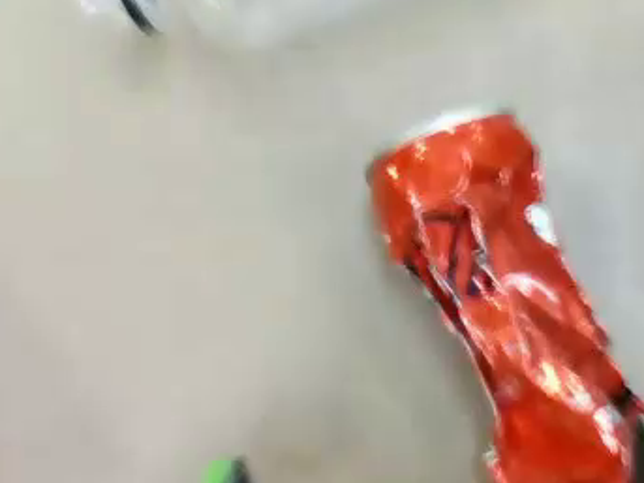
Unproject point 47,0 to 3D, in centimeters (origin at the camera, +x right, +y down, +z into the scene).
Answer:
(-12.2, -10.5, 27.1)

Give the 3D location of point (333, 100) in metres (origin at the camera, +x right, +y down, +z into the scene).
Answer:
(0.003, -0.051, 0.245)

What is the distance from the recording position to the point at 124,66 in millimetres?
260

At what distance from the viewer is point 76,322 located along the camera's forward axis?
253mm

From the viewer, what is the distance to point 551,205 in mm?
229

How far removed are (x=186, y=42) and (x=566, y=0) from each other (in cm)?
14.6

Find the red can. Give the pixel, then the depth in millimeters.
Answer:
(506,324), 187 millimeters

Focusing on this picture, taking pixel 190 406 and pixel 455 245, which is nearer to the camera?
pixel 455 245

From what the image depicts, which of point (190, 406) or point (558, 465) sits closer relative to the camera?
point (558, 465)

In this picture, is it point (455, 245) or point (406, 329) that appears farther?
point (406, 329)

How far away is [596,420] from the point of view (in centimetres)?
17.8

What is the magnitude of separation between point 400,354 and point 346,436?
3.5 cm

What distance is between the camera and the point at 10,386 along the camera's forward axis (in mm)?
255

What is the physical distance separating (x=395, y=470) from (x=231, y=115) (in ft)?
0.47

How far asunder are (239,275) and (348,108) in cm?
7.2

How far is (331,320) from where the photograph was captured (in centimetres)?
23.7

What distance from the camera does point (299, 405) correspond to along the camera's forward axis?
0.24 metres

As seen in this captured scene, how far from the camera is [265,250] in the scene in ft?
0.80
